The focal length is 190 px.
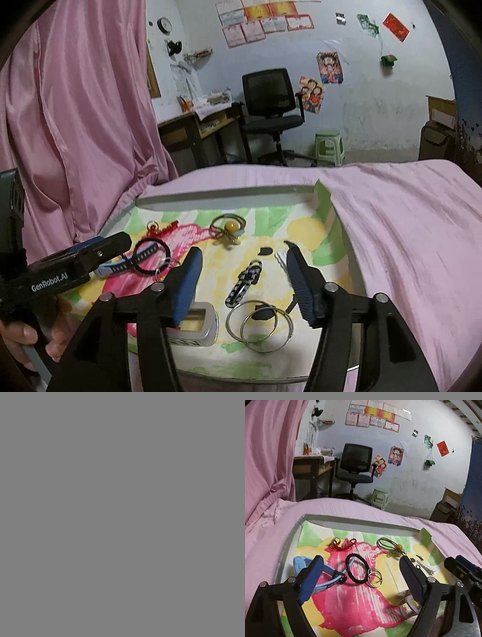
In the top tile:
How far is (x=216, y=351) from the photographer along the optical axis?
0.372 ft

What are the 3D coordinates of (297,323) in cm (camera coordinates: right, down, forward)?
(4.6, 10.0, 12.7)

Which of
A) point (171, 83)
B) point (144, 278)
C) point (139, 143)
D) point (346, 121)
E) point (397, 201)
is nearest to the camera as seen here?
point (144, 278)

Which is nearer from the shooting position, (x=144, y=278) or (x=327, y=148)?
(x=144, y=278)

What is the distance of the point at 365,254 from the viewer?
0.556ft

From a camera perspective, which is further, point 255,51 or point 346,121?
point 346,121

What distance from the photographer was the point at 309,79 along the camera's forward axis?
1.45 metres

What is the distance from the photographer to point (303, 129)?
174.3cm

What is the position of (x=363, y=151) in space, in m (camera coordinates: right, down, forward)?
(1.340, -0.576, 1.686)

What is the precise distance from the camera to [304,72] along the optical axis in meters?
1.41

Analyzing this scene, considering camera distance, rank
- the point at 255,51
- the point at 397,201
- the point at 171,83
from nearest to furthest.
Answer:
the point at 397,201
the point at 171,83
the point at 255,51

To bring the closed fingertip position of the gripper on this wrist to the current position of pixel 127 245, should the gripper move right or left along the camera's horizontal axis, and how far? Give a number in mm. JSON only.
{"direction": "left", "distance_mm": 101}

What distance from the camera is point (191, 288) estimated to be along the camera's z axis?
8.7 cm

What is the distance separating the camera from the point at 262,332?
0.12m

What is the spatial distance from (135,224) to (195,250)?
24.2 centimetres

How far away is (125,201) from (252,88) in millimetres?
1433

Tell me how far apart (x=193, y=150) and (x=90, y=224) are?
593mm

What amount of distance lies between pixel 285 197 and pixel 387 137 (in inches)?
83.86

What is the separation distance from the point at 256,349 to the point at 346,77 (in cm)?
210.9

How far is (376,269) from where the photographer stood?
0.489ft

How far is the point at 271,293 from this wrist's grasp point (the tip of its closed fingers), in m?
0.06

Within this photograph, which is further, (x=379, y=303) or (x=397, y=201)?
(x=397, y=201)

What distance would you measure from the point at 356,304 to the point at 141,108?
983mm

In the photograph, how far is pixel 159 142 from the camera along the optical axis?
84.1 cm

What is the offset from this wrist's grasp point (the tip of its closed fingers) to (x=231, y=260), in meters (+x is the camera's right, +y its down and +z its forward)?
(-0.013, 0.028, 0.074)

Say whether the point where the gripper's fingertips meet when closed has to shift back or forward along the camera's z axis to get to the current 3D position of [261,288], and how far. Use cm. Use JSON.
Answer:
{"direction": "forward", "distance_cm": 3.6}

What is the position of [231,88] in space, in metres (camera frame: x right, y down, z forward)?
(-0.103, -1.174, 1.648)
